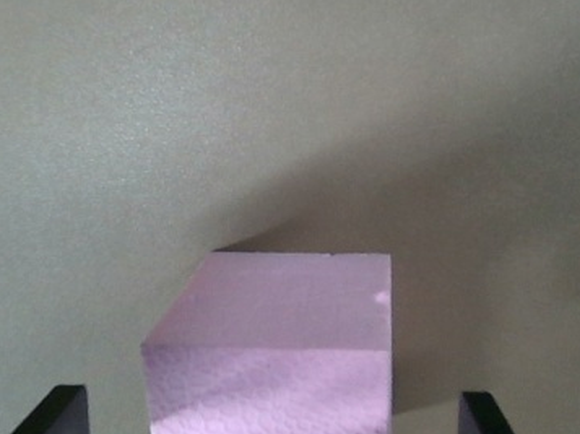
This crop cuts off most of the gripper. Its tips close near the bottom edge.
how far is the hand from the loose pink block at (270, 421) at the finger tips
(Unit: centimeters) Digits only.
1.6

